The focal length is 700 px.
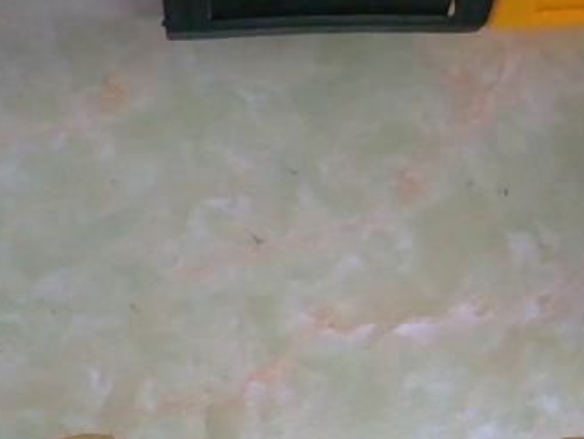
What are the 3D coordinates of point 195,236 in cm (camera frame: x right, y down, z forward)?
(-3.7, 0.6, 26.9)

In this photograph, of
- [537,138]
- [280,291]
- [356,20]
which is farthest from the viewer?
[537,138]

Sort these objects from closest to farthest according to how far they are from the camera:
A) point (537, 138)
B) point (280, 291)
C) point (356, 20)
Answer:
point (356, 20) → point (280, 291) → point (537, 138)

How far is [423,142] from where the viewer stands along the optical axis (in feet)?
0.939

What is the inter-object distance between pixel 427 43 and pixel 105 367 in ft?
0.597

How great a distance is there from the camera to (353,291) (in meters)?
0.278

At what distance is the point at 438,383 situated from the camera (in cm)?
28.1

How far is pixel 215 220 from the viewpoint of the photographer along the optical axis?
271mm

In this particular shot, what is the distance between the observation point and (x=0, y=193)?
259mm

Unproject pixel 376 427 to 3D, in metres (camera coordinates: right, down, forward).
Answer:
(0.034, 0.083, 0.276)

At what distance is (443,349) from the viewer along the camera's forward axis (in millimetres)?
282

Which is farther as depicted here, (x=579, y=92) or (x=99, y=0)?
(x=579, y=92)

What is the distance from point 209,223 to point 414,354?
0.098 m

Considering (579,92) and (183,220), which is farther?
(579,92)

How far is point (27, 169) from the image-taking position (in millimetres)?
261

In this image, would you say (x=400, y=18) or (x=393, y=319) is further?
(x=393, y=319)

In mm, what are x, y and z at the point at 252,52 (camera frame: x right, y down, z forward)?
(-16, -67, 277)

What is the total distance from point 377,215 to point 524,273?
0.069m

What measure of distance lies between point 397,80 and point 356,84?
0.018 meters

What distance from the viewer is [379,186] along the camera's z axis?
11.10 inches

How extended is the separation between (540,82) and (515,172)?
0.042 meters

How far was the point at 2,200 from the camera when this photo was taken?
0.850 ft

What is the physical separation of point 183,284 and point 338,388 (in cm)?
7.3
